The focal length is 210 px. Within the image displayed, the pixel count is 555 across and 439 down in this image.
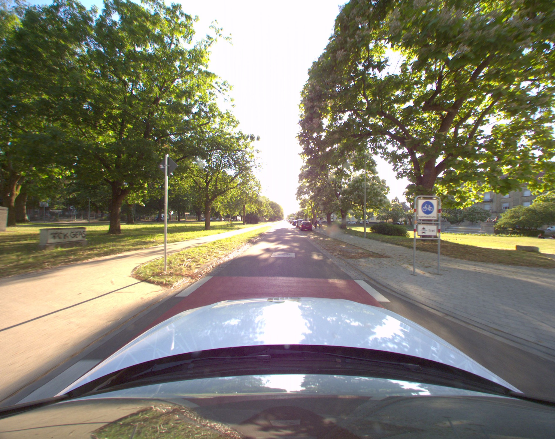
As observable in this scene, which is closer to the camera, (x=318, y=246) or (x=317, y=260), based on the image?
(x=317, y=260)

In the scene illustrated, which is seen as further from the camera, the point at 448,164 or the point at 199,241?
the point at 199,241

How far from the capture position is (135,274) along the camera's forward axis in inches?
206

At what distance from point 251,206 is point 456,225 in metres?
59.5

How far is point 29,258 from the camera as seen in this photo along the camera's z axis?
6045mm

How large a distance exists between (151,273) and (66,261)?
298 centimetres

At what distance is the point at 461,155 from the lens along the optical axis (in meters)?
9.12

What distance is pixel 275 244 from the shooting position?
41.8ft

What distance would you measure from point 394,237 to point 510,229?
49.3 m

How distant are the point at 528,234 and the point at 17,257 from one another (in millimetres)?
63783

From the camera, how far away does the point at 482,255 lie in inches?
332

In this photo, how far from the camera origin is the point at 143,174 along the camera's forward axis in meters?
12.6

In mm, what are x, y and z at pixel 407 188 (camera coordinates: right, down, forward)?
(7556, -1766, 12469)

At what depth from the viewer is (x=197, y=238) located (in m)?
14.4

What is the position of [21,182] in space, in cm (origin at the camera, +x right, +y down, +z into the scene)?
(-2433, -335, 1948)

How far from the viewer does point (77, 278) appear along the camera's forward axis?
4657 mm

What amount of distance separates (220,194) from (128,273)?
54.3 ft

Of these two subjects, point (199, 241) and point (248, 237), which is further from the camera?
point (248, 237)

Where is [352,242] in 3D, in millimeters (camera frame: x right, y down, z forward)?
(4952, 1657, 14352)

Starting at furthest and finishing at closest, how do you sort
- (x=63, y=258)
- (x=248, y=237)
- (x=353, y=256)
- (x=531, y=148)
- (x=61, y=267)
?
1. (x=248, y=237)
2. (x=531, y=148)
3. (x=353, y=256)
4. (x=63, y=258)
5. (x=61, y=267)

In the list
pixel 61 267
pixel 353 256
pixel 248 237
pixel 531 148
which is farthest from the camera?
pixel 248 237

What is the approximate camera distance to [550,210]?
37.7m

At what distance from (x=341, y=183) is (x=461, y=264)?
2648 centimetres
